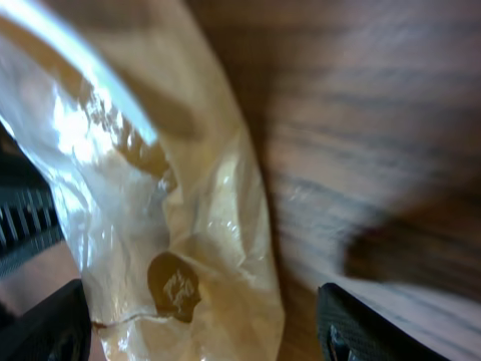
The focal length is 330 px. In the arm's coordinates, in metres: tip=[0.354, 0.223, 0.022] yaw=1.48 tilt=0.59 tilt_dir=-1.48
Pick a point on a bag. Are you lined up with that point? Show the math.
Bag: pixel (127, 129)
Where the gripper would land: (221, 286)
Gap right in the image: about -0.027 m
Gap up in the image: about 0.047 m
Image right, in the arm's axes = (cos(yaw), sin(yaw)) = (cos(1.48), sin(1.48)) = (0.091, 0.996)
Image up, in the arm's axes = (-sin(yaw), cos(yaw)) = (-0.996, 0.091)
Move = gap right * image right + gap up * image up = -0.027 * (0.091, 0.996) + 0.047 * (-0.996, 0.091) = (-0.049, -0.023) m
Goal = tip + move = (0.354, 0.223) + (-0.049, -0.023) = (0.305, 0.200) m
Length of the move = sqrt((-0.049)^2 + (-0.023)^2) = 0.054 m
Lined up (within 0.02 m)? 0.054 >= 0.02, so no
